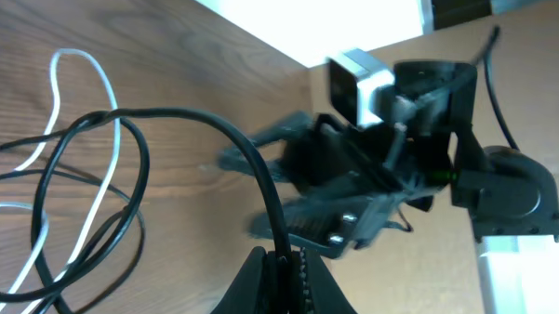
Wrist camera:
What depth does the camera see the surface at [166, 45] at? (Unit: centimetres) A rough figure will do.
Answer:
48 centimetres.
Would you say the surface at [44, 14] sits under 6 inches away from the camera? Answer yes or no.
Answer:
No.
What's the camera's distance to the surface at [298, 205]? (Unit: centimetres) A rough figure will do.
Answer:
18 centimetres.
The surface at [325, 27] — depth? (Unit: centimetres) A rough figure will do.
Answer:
73 centimetres.
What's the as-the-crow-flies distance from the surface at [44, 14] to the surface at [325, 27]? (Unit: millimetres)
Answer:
566 millimetres.
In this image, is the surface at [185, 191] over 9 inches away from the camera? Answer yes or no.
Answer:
Yes.
